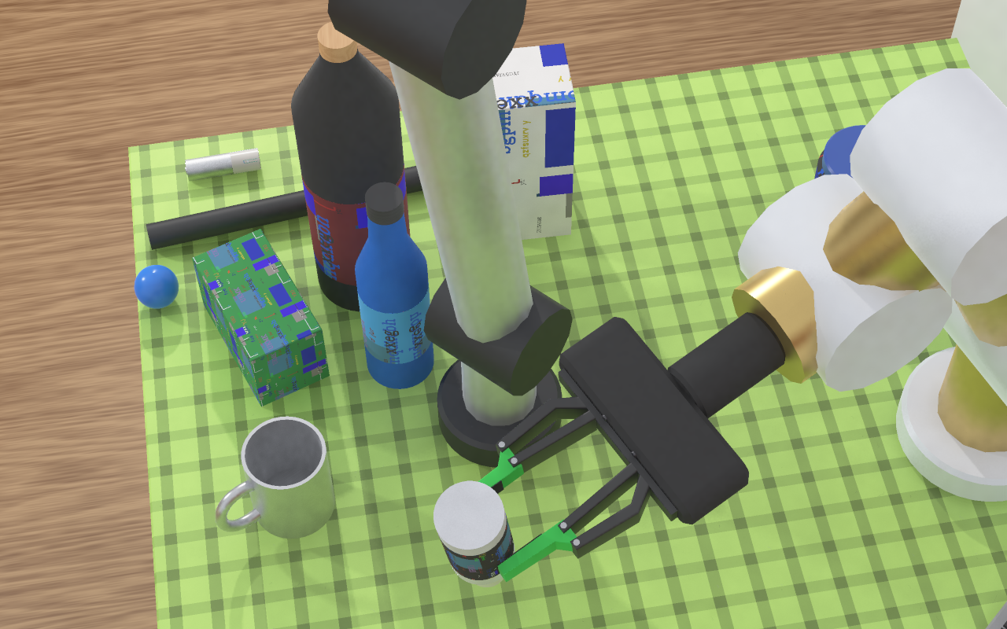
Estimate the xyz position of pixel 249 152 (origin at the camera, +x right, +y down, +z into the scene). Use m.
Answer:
(-0.243, -0.155, 1.684)

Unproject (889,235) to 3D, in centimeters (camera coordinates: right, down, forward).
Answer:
(25.9, -5.3, 117.9)

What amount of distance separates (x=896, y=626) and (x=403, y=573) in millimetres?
401

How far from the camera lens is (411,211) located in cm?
166.8

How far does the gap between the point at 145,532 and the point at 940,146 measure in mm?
1469

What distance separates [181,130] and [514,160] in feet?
4.260

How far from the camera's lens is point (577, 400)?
1246 mm

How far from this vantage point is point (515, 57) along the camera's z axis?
60.21 inches

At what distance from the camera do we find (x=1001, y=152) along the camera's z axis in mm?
1118

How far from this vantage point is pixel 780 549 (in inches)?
57.33

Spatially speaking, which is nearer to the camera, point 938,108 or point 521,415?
point 938,108

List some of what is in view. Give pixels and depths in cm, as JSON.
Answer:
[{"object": "battery", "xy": [223, 164], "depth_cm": 167.9}]

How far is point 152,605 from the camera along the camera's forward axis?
226.5cm

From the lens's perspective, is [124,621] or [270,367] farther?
[124,621]

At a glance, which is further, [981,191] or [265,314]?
[265,314]

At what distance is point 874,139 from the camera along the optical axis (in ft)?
3.809

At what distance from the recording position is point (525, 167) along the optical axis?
156.2cm

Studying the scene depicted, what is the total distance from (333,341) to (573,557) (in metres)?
0.302
